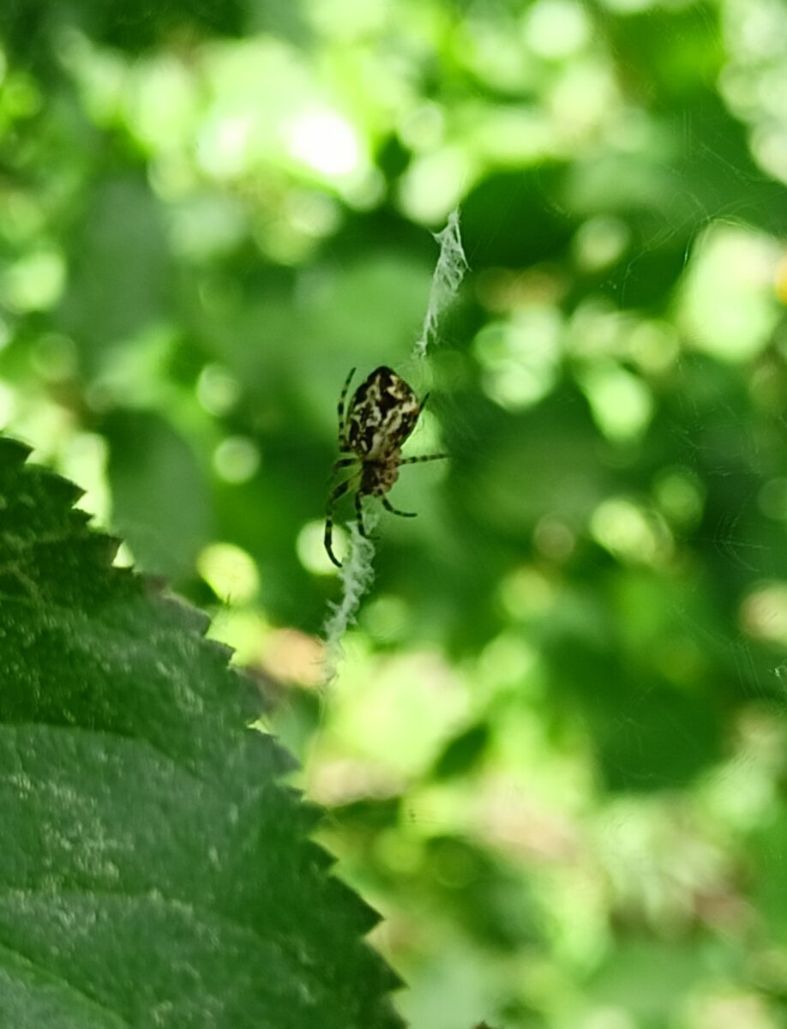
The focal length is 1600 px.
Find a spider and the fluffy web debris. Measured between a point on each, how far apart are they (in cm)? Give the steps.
Spider: at (375, 442), depth ≈ 11.5 cm
Fluffy web debris: at (359, 544), depth ≈ 11.6 cm
Offset across the image ≈ 0.7 cm
Depth offset = 11.6 - 11.5 = 0.1 cm
Straight-line distance = √(offset across the image² + depth offset²) = √(0.7² + 0.1²) = 0.7 cm
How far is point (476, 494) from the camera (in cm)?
14.2
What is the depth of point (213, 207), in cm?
14.9
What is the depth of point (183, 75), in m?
0.155
